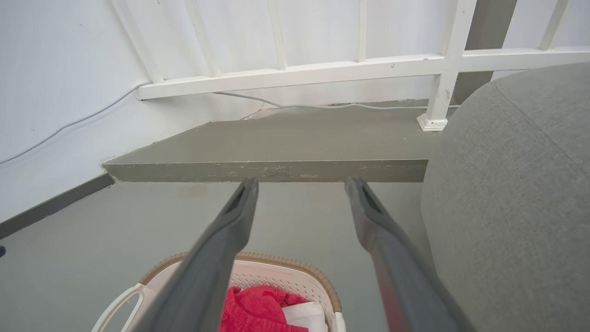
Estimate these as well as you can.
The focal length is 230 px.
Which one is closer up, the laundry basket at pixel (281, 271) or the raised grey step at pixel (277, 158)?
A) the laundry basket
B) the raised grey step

A

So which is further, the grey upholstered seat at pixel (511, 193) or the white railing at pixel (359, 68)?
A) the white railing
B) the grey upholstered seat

A

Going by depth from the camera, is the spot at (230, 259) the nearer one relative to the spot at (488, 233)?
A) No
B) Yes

B

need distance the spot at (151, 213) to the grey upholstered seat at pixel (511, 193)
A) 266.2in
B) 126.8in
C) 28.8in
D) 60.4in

C

